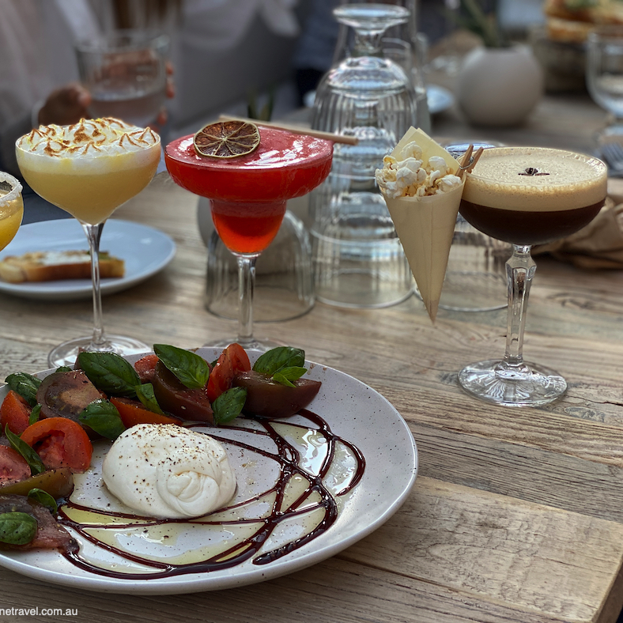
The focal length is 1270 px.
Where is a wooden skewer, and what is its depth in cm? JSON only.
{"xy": [296, 130], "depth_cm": 86.0}
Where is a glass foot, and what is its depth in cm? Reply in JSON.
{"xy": [511, 383], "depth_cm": 83.7}
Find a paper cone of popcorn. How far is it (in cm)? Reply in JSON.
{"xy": [422, 209], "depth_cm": 78.5}
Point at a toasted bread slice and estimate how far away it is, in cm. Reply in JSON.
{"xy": [54, 266], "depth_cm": 99.5}
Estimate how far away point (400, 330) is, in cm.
92.1
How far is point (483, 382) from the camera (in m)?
0.841
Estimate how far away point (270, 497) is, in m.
0.709
